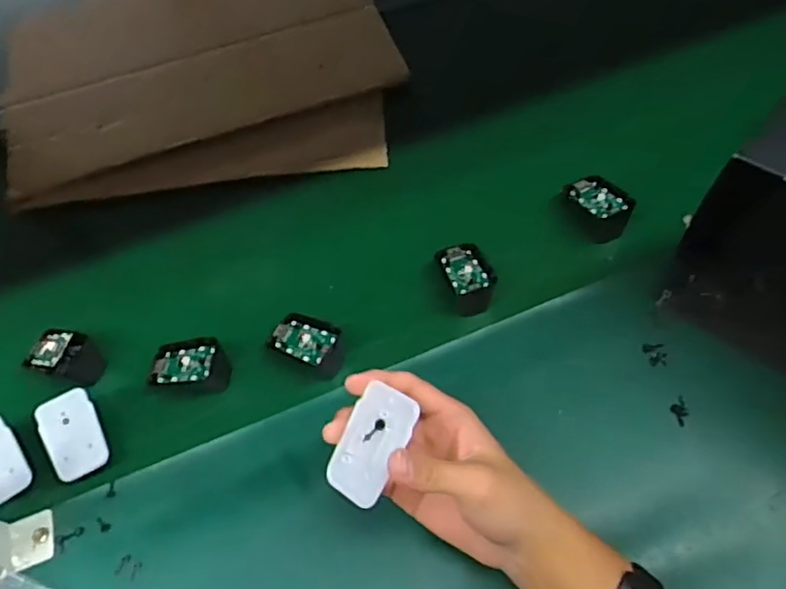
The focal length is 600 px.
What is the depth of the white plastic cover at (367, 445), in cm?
36.2
